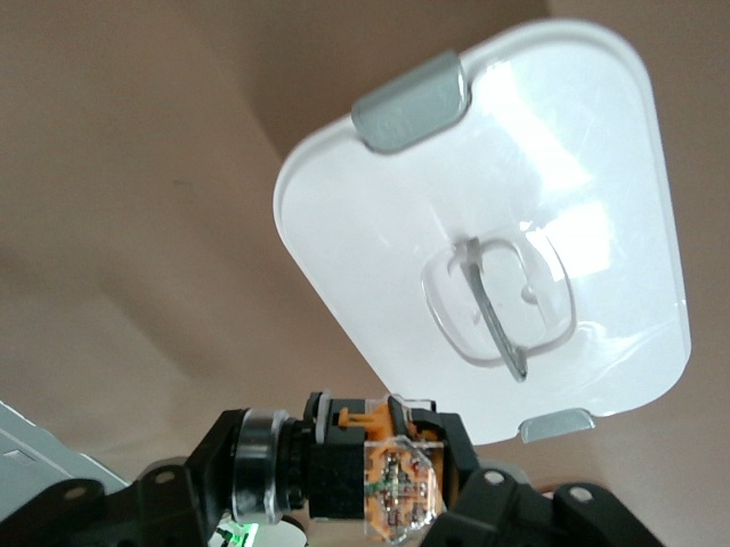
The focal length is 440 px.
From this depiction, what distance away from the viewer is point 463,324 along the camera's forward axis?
33.6cm

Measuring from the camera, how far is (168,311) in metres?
0.56

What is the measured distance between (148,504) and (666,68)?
0.45 meters

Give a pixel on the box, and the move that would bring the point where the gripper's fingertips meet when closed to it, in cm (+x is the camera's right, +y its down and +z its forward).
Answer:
(491, 228), offset (8.9, -9.4, 12.0)

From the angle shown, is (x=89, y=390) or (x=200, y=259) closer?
(x=200, y=259)

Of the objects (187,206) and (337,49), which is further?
(187,206)

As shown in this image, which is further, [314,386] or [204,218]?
[314,386]

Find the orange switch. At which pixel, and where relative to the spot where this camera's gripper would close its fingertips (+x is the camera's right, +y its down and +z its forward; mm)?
(388, 474), offset (16, -4, -34)

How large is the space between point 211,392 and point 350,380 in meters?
0.21

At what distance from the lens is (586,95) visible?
23.2 centimetres

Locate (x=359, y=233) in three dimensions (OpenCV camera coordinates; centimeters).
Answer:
(-0.6, -3.0, 29.1)

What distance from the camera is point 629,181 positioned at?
25.8cm

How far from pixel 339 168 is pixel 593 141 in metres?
0.14

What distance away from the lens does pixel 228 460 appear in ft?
0.44

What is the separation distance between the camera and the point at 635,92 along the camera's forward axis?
23.0cm

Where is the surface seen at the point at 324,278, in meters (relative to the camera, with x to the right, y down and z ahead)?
(-0.032, 0.000, 0.317)

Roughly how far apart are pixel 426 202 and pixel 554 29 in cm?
11.2

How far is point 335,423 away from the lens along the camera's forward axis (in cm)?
14.1

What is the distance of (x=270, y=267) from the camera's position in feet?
1.65
